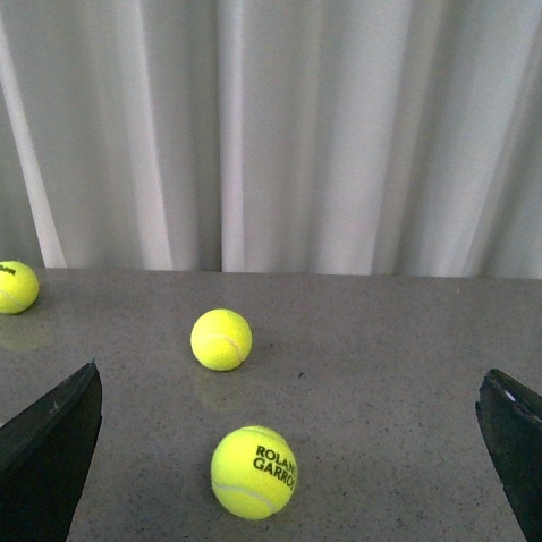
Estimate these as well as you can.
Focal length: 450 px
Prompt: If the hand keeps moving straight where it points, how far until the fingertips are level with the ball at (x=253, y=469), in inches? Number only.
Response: 5.5

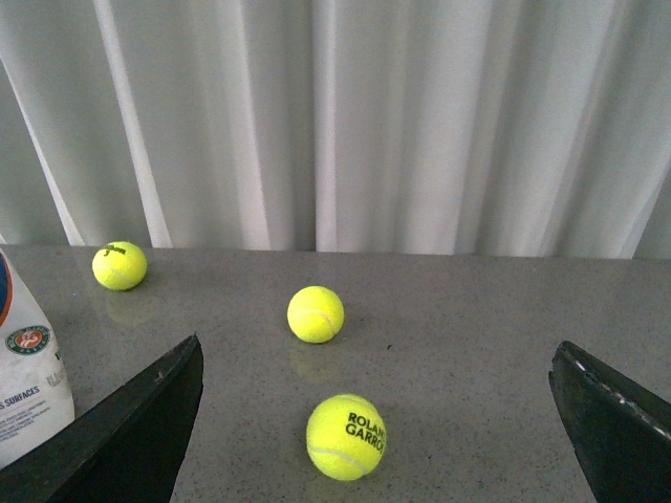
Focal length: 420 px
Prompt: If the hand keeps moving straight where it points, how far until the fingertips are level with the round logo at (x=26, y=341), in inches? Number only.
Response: 6.7

